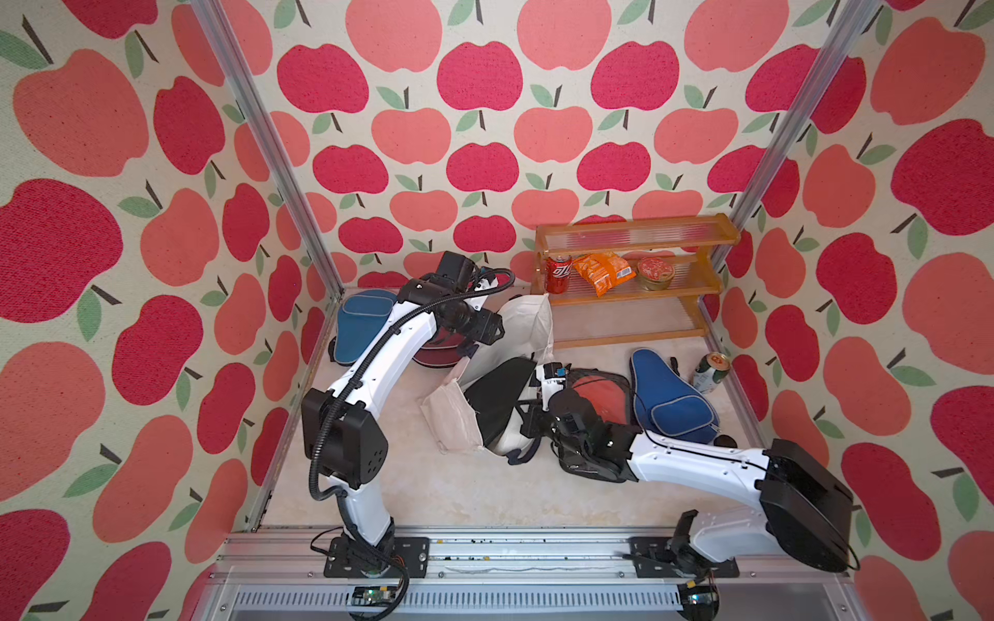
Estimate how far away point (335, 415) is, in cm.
45.1
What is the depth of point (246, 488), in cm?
84.2
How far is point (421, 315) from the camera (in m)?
0.563
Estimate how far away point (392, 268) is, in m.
1.212
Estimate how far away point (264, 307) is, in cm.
90.1
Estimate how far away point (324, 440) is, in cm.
43.5
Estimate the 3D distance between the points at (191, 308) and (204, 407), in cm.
18.2
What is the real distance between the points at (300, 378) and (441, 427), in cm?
51.0
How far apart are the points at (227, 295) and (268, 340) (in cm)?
16.6
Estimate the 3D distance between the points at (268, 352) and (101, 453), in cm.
40.4
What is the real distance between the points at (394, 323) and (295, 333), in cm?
62.1
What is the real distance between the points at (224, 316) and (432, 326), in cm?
46.8
